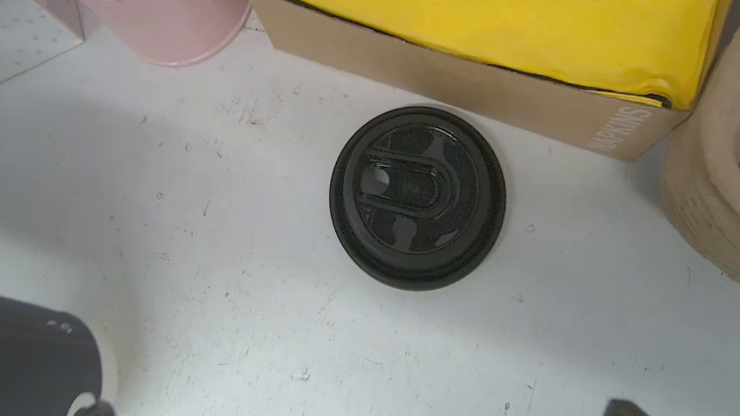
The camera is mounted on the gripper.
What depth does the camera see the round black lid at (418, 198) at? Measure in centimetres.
Approximately 23.1 cm.
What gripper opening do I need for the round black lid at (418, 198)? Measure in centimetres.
Approximately 8.6 cm.
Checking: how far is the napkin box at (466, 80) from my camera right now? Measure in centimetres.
Approximately 22.7 cm.
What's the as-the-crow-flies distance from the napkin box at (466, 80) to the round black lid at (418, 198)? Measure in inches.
Approximately 2.3 in.
